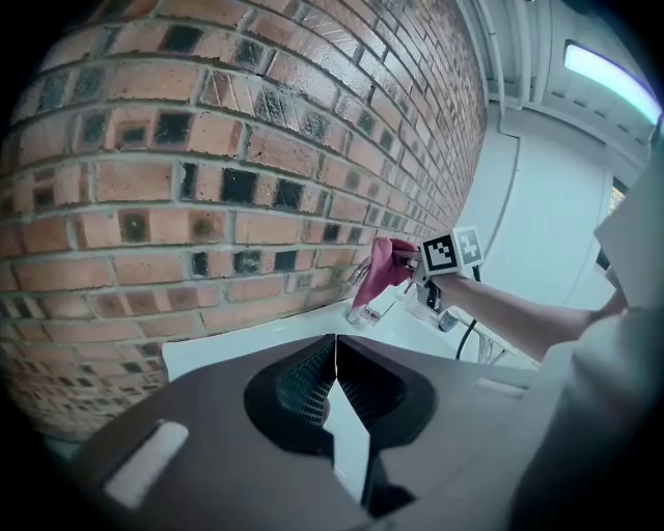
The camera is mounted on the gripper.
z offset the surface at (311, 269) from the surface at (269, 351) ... 0.269 metres
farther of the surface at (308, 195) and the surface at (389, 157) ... The surface at (389, 157)
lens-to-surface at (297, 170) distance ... 0.220 metres
